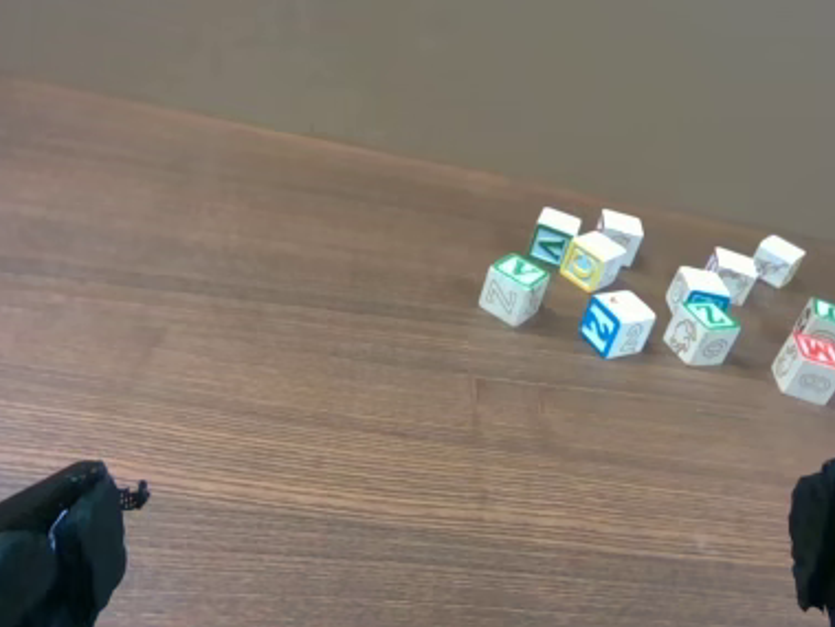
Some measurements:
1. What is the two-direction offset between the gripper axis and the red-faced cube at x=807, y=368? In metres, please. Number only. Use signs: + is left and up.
[-0.211, -0.190]
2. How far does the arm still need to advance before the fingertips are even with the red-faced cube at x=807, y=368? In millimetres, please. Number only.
295
